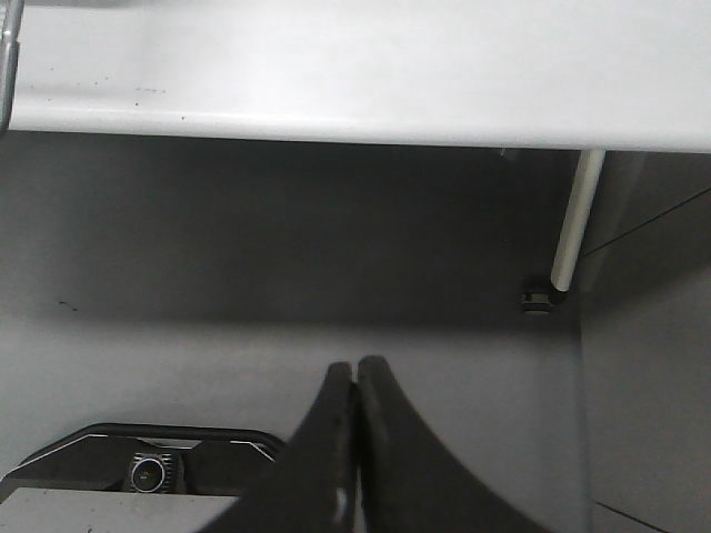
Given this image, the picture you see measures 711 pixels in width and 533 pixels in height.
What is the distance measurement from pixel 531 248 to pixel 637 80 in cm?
74.5

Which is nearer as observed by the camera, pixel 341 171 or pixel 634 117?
pixel 634 117

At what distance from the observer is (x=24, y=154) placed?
1.138m

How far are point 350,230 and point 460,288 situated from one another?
25.0 centimetres

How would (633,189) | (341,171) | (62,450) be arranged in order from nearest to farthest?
(633,189), (62,450), (341,171)

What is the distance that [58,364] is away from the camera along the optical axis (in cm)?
102.6

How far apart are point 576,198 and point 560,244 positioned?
0.112 m

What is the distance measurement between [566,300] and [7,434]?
107.0 cm

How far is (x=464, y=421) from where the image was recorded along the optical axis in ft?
3.326

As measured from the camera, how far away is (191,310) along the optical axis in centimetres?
105.5

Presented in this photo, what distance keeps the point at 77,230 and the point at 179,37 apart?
2.751 ft

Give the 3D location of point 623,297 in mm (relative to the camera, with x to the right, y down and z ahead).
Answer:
(405, 65, 840)

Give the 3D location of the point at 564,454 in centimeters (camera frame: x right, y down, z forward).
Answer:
(37.6, 36.7, 100.6)

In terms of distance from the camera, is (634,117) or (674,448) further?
(674,448)

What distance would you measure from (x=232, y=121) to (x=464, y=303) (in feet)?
2.566

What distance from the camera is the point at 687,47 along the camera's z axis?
39.1 cm

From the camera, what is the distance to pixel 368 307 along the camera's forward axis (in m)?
1.066

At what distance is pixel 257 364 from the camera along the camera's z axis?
102.6 cm

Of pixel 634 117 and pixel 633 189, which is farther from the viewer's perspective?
pixel 633 189

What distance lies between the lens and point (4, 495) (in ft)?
2.659

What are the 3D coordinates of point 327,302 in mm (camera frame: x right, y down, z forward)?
(-64, 94, 1066)

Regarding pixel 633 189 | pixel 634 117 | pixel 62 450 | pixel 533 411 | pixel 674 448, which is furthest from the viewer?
pixel 533 411

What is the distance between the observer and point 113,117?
14.80 inches
